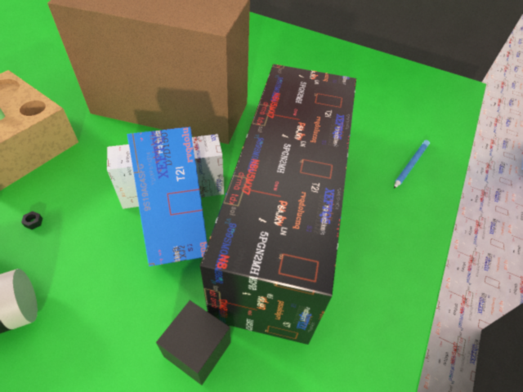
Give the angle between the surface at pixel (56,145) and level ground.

Roughly 90°.

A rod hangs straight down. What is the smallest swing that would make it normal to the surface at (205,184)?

Roughly 90°.

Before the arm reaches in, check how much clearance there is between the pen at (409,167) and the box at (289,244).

Roughly 0.073 metres.

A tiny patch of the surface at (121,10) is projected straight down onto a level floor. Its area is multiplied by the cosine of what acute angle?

Roughly 0°.

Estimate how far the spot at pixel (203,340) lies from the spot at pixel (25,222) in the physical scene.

Roughly 0.233 metres.

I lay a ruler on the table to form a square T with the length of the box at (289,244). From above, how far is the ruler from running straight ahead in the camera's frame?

Roughly 77°.

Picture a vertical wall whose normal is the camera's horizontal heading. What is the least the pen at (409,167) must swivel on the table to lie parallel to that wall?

Roughly 53°.

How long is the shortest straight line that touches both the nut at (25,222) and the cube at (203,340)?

Roughly 0.192 metres.

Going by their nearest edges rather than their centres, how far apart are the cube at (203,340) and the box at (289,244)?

Roughly 0.005 metres.

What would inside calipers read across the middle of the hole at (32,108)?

Roughly 0.027 metres.

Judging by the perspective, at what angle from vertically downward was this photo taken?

Roughly 38°.

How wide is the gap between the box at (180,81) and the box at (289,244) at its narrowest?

Roughly 0.043 metres.

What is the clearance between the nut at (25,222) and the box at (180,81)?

Roughly 0.163 metres.

